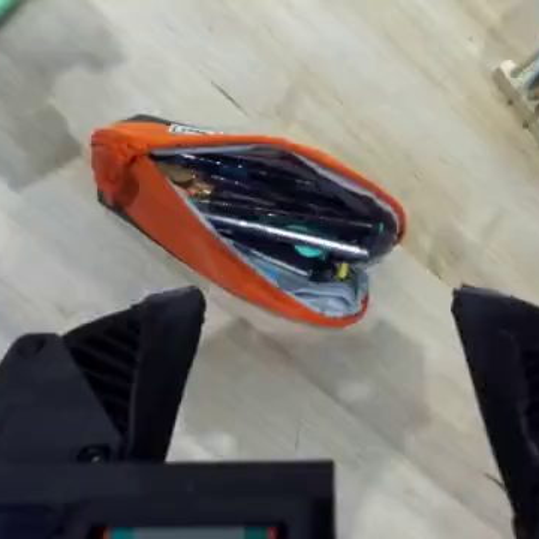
How wide does the hand have to open to take the bag at column 163, row 195?
(a) 0.24 meters
(b) 0.11 meters
Answer:
b
Determine the length of the bag at column 163, row 195.
(a) 0.21 meters
(b) 0.37 meters
(c) 0.12 meters
(d) 0.66 meters
Answer:
a
